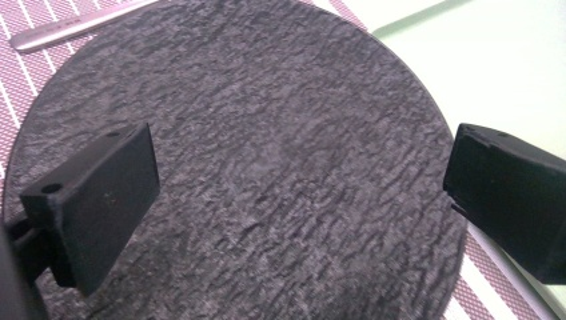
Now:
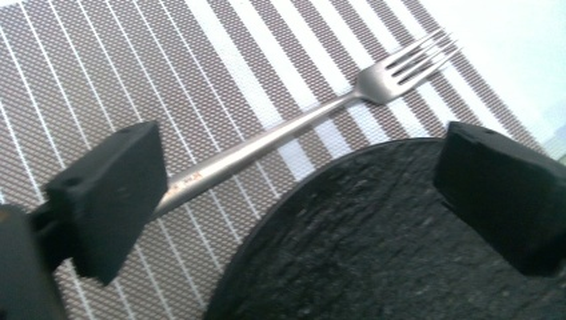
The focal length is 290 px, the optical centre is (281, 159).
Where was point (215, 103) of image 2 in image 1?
out of view
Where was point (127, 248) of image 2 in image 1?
on the gripper
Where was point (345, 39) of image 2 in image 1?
out of view
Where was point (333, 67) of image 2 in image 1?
out of view
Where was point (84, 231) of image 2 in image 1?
on the gripper
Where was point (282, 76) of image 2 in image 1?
out of view
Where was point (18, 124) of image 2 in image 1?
out of view
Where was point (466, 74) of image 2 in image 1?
out of view
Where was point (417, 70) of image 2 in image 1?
out of view
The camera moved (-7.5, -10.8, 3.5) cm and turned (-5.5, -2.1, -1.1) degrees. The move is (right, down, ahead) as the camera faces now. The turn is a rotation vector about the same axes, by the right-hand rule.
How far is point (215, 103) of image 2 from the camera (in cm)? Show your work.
Same point in image 1: out of view, so can't triangulate
Depth ~ 14.7 cm
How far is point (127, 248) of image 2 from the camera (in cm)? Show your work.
Same point in image 1: it moves with the camera, so can't triangulate
Depth ~ 7.2 cm
